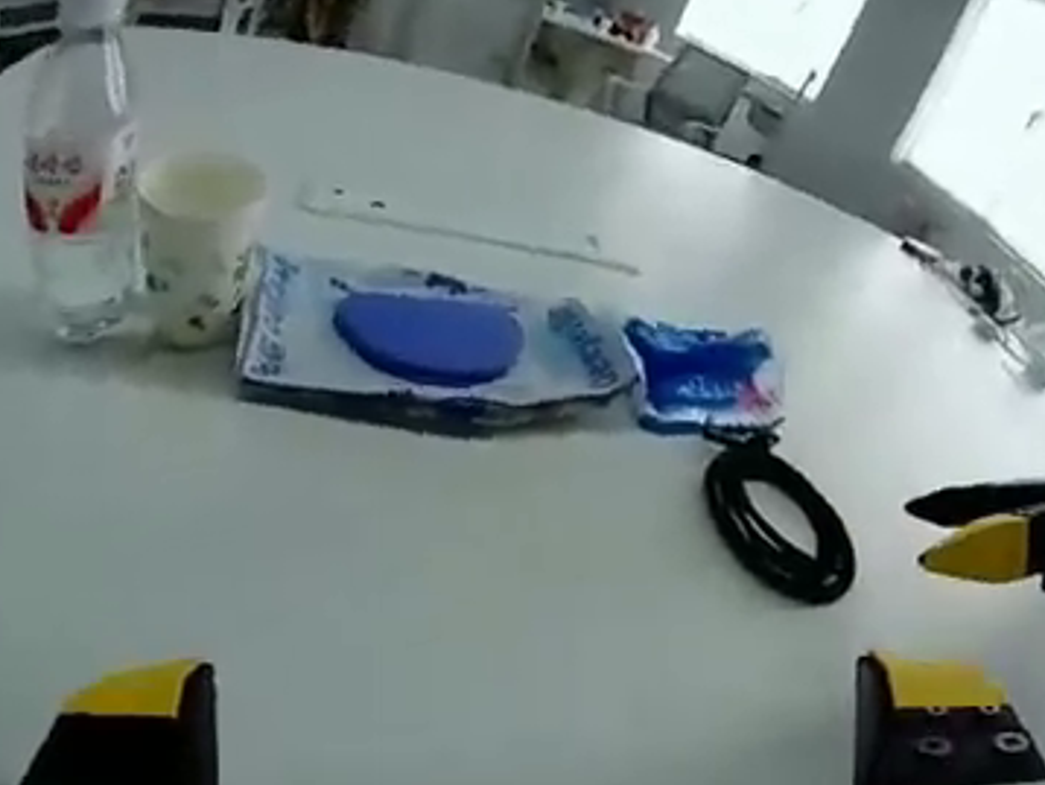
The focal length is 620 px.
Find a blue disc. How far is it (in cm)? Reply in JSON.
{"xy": [442, 342], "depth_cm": 33.1}
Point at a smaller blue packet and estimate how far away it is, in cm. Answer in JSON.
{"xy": [702, 374], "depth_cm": 40.9}
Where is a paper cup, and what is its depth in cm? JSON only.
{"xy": [202, 199], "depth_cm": 25.4}
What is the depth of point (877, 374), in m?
0.58
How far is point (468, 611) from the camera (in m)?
0.23
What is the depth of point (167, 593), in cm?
18.6
